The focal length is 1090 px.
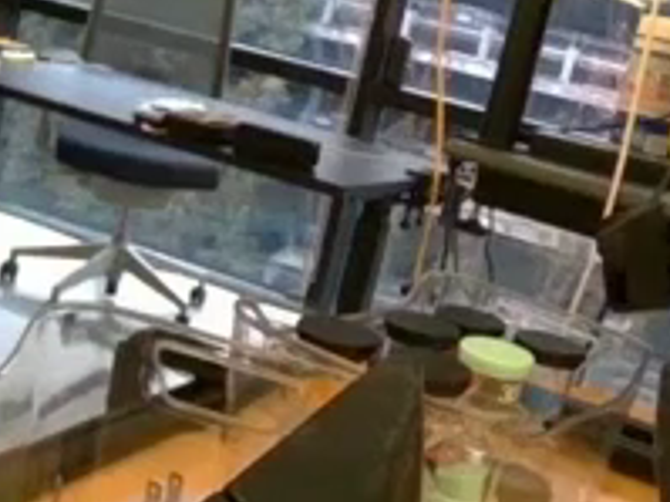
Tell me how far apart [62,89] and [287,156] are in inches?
25.05

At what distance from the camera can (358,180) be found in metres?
2.180

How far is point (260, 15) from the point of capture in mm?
3936

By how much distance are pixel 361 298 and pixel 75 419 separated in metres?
1.977

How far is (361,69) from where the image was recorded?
367.0cm

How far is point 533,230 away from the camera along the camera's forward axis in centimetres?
132.2

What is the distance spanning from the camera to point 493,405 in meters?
0.608

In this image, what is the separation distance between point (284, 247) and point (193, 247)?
1.203 ft

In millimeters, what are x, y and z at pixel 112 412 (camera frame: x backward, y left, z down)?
(-632, 124, 91)

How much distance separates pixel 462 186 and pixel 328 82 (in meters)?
2.589

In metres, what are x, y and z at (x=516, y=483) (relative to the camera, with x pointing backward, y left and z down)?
(-0.638, -0.108, 0.136)

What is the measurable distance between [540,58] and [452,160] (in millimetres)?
169

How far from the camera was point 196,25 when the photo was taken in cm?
376.1

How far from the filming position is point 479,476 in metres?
0.611

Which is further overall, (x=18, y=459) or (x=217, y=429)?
(x=217, y=429)

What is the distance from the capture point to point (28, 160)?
14.386 feet

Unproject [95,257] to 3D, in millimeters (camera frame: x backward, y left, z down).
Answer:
(-3877, 819, 21)

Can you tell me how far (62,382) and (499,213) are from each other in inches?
29.96

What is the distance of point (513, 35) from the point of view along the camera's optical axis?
1314mm
